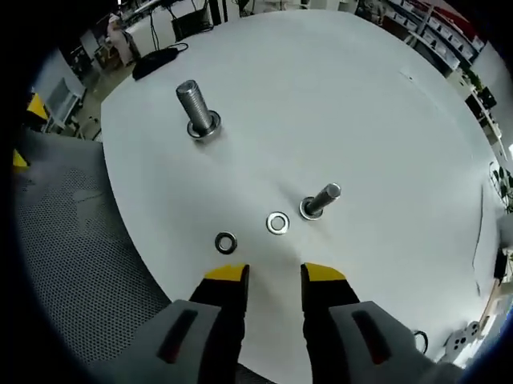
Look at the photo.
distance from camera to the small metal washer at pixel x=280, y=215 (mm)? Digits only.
142
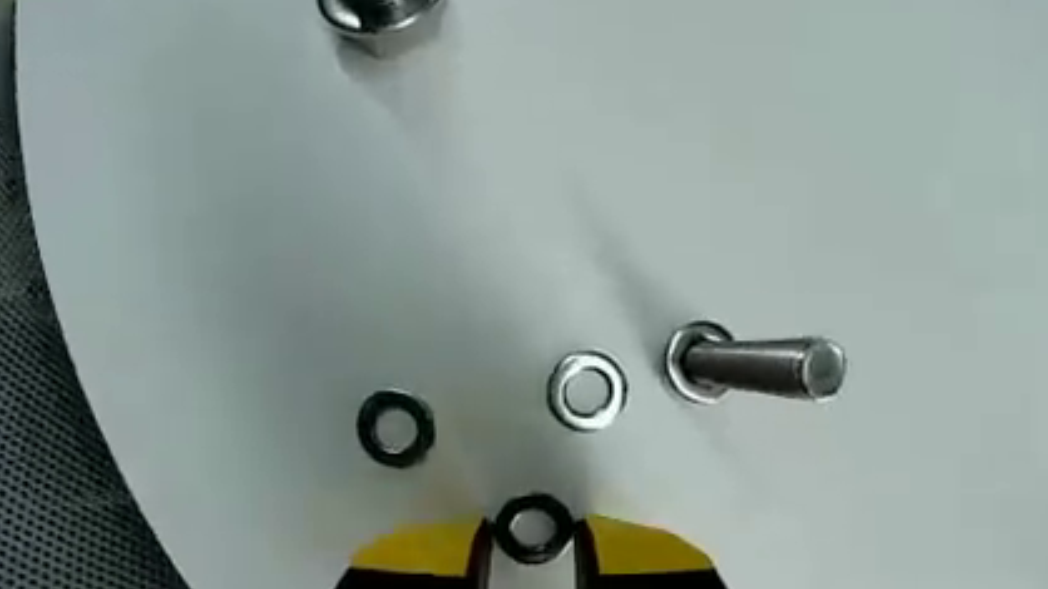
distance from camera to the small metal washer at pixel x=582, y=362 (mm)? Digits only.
126
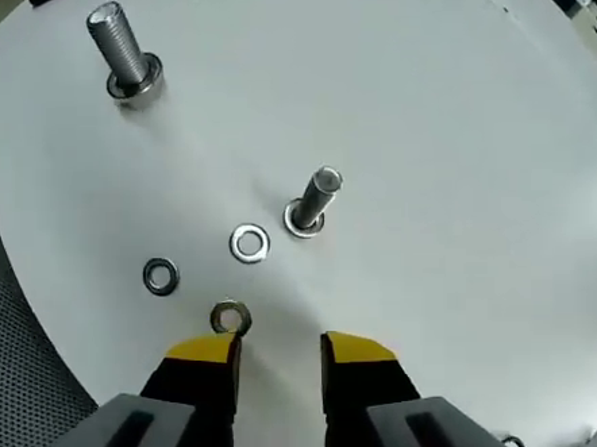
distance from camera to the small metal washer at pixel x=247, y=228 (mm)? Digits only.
138
